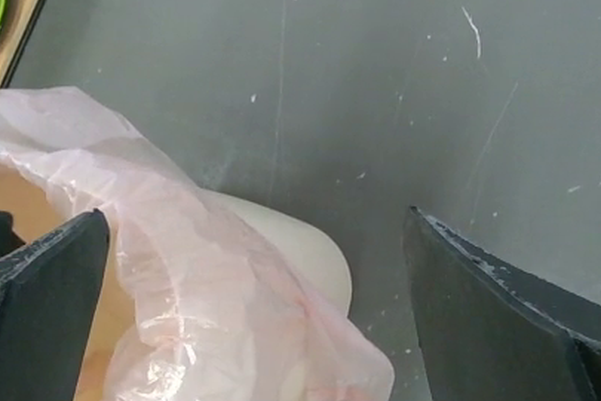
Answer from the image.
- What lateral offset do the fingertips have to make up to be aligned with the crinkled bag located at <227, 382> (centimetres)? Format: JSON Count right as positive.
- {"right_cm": -1.0}
